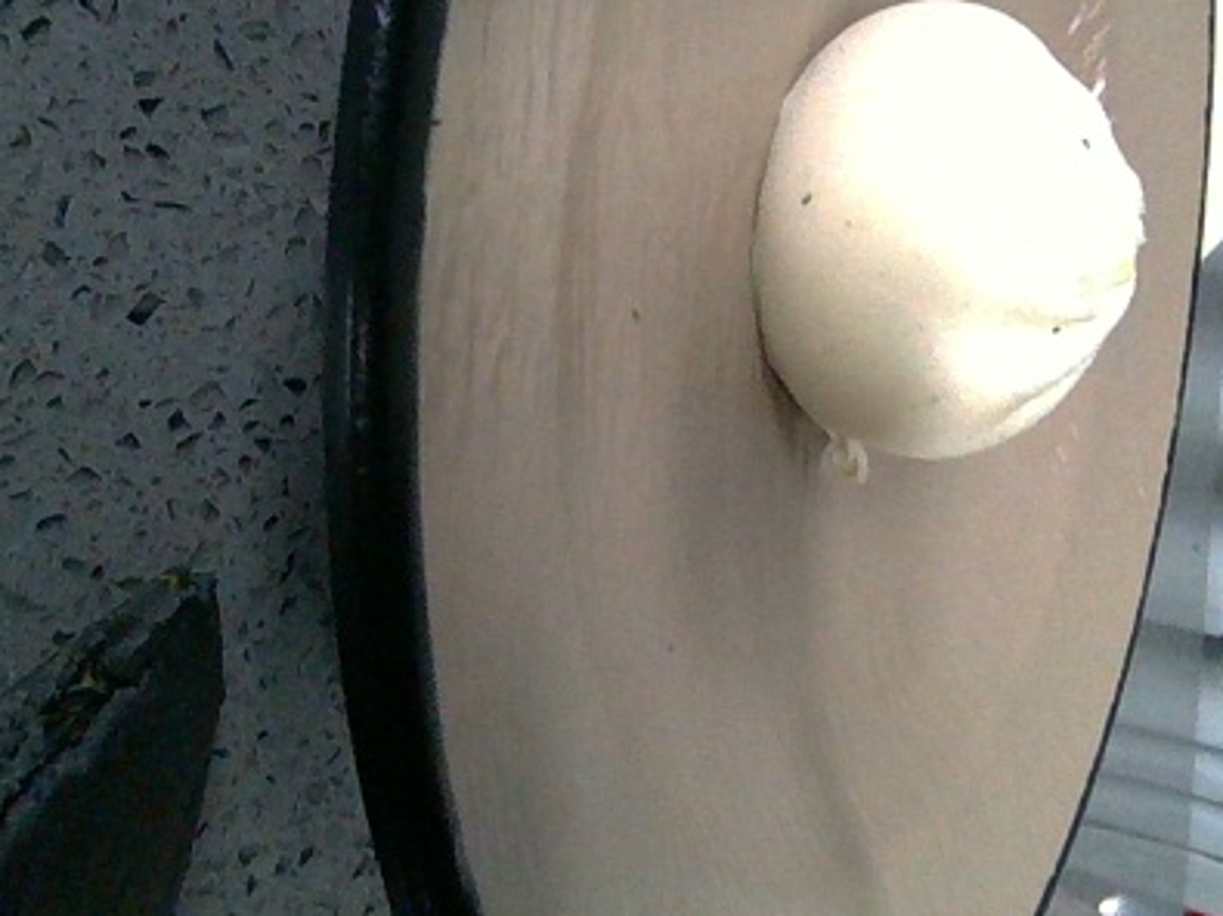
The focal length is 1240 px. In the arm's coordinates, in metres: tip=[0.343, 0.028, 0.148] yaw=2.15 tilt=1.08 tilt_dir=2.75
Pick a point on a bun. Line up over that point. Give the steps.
Bun: pixel (942, 233)
Going straight down, the gripper lands at: (296, 549)
Offset right in the image ≈ 0.044 m
Offset up in the image ≈ 0.034 m
Image right, in the arm's axes = (cos(yaw), sin(yaw)) = (cos(2.15), sin(2.15)) = (-0.547, 0.837)
Image up, in the arm's axes = (-sin(yaw), cos(yaw)) = (-0.837, -0.547)
Move = offset right * image right + offset up * image up = 0.044 * (-0.547, 0.837) + 0.034 * (-0.837, -0.547) = (-0.053, 0.018) m
New position = tip + move = (0.343, 0.028) + (-0.053, 0.018) = (0.290, 0.046) m
Distance to move = sqrt((-0.053)^2 + 0.018^2) = 0.056 m
Lined up before the move (within 0.02 m)? 0.056 >= 0.02, so no
